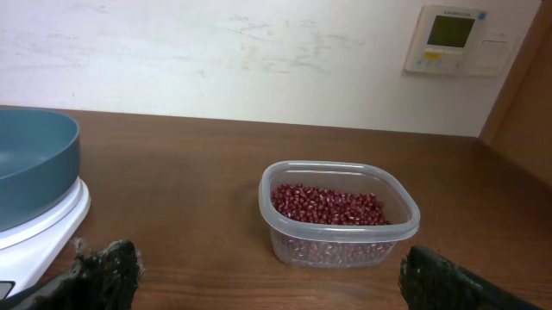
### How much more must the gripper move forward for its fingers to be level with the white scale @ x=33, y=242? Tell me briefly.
Something like 5.2 in.

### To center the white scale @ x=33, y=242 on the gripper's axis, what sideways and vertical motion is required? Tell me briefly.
Move the gripper 9.0 in left and 4.5 in down.

